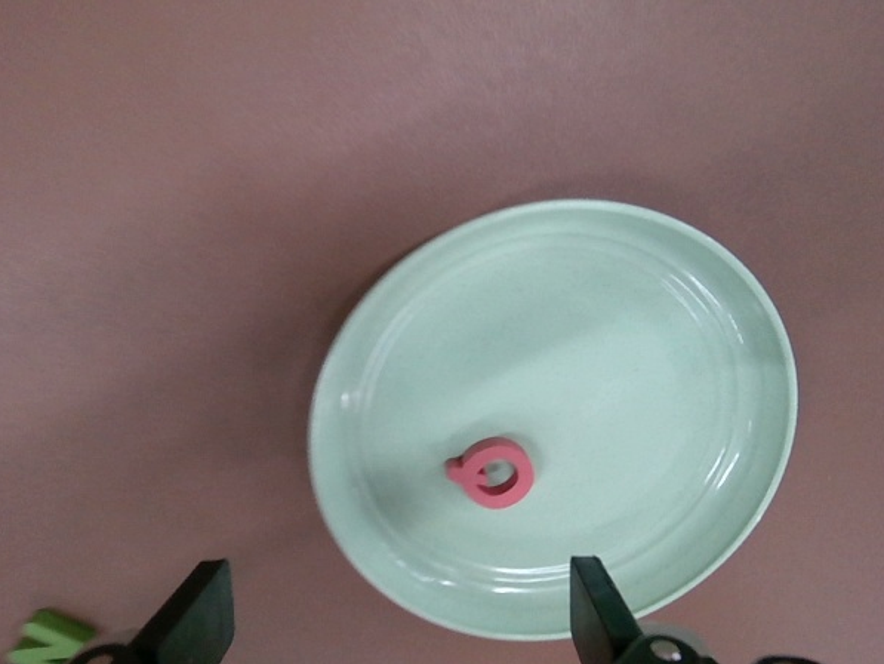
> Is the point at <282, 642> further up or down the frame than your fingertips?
Down.
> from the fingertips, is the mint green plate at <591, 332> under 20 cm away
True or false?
True.
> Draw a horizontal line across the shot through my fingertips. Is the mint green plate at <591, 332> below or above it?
Above.
